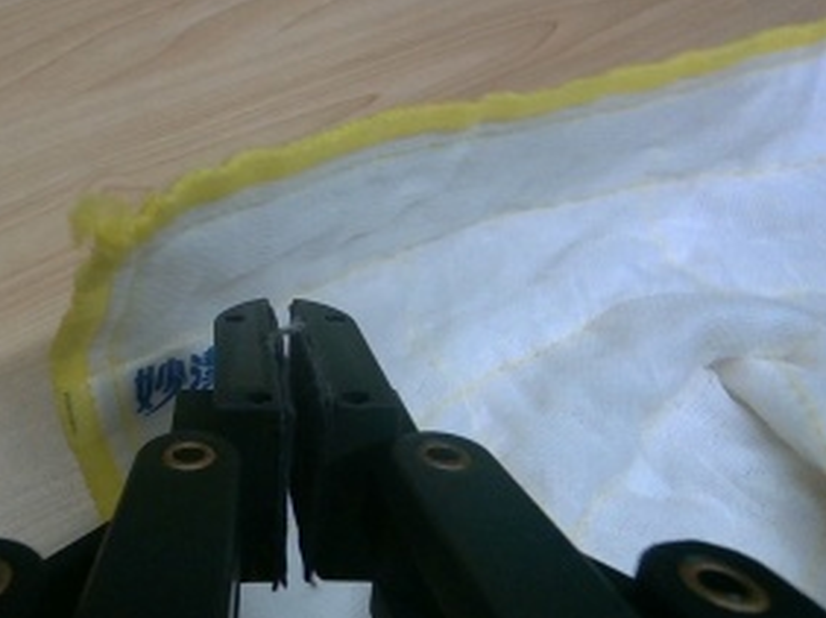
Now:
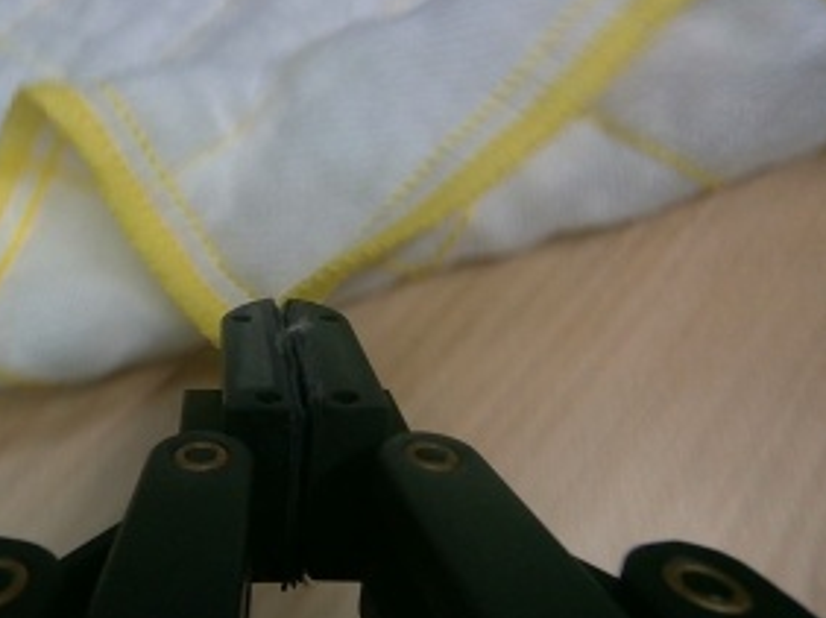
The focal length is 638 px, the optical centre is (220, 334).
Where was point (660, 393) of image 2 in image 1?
out of view
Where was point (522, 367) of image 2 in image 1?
out of view
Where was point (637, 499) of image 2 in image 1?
out of view
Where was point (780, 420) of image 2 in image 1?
out of view
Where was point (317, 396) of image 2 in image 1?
on the gripper
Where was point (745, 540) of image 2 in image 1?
out of view
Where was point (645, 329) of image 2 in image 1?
out of view
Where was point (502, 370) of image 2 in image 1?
out of view
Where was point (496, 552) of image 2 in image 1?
on the gripper
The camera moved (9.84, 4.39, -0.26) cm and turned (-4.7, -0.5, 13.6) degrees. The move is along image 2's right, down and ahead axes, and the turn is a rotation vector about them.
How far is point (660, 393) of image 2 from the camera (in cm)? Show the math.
Match in image 1: out of view, so can't triangulate
Estimated depth ≈ 12.4 cm
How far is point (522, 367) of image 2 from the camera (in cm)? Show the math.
Match in image 1: out of view, so can't triangulate
Estimated depth ≈ 12.8 cm
